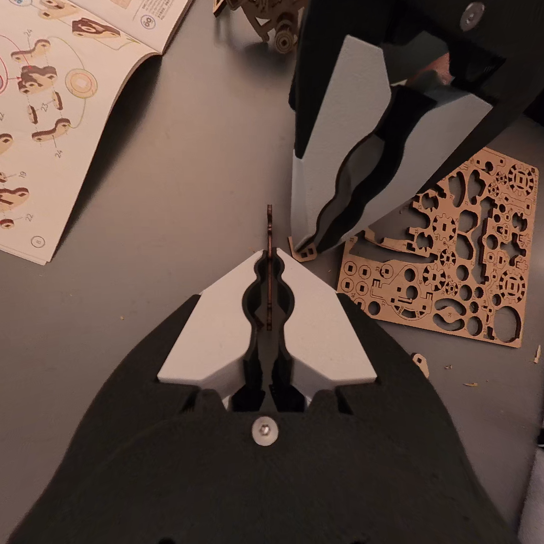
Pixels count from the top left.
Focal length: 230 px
[INFO] closer one (the point at (48, 367), the point at (420, 2)): point at (420, 2)
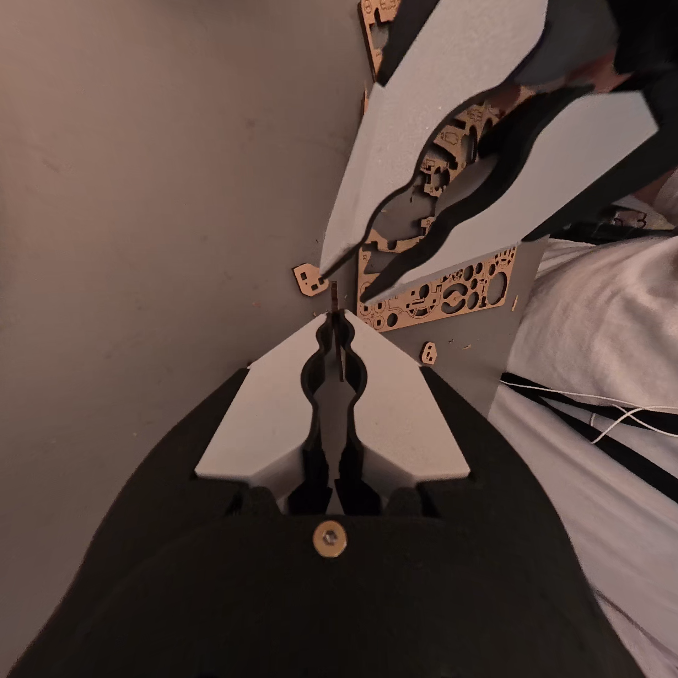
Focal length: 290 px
[INFO] closer one (the point at (586, 516), the point at (181, 19)): point at (181, 19)
